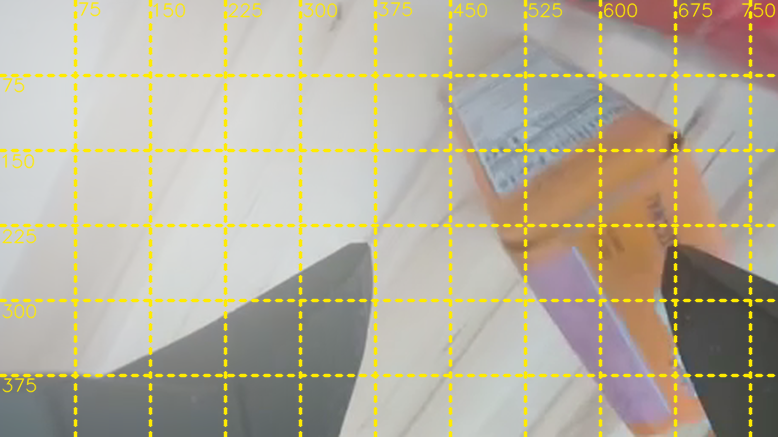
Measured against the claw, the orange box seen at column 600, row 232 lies right.
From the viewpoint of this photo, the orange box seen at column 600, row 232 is 11 centimeters away.
